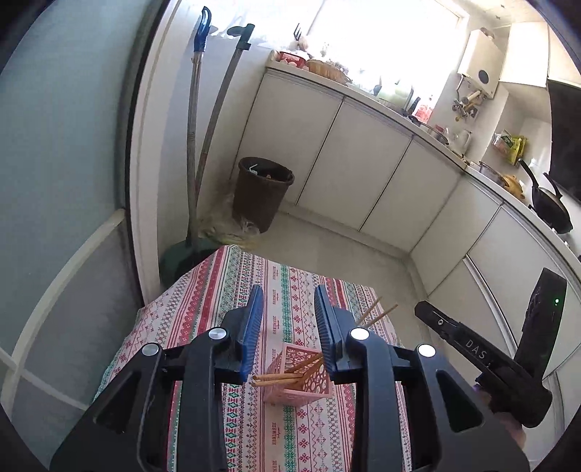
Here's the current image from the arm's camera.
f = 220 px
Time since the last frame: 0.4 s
Query: Tell me the distance from the viewpoint to the striped tablecloth at (225,287).
Result: about 45.1 cm
Query: Between the pink lattice holder at (300,378) and the striped tablecloth at (225,287), what's the distance?
Result: about 24.6 cm
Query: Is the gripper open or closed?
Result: It is open.
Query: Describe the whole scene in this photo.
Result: A black gripper reaches over a table with a striped, patterned cloth, where a pink lattice holder has wooden sticks in and around it. Behind the table is a kitchen with pale cabinets, a cluttered countertop and a dark bin on the floor. Two long poles lean against the wall on the left.
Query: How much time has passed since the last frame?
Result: 0.4 seconds have passed since the last frame.
